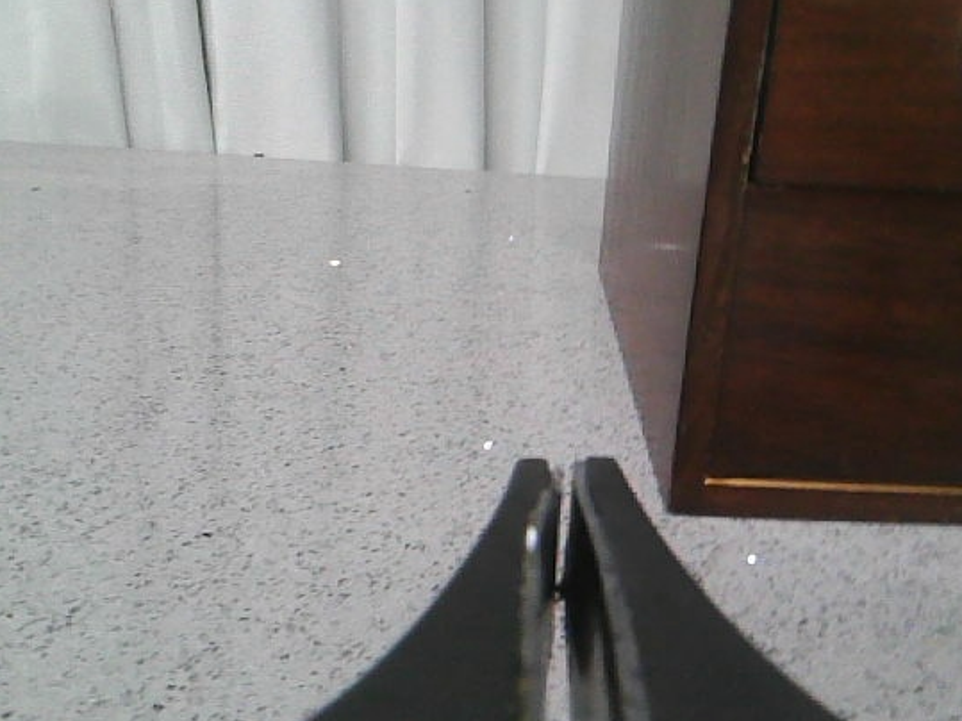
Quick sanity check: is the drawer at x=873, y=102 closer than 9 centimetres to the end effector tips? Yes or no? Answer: No.
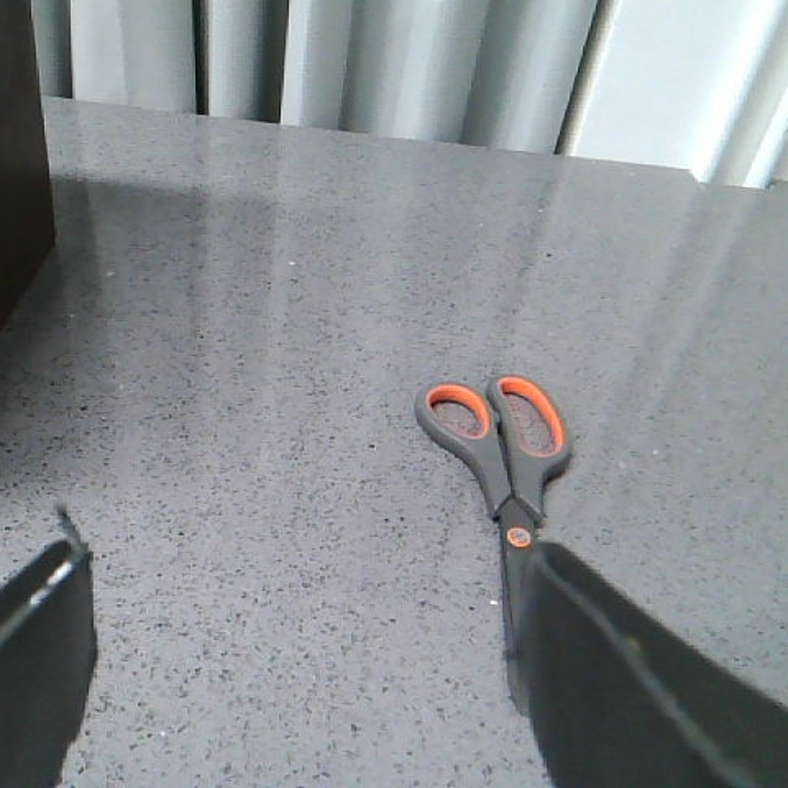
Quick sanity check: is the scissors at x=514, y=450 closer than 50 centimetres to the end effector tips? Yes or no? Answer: Yes.
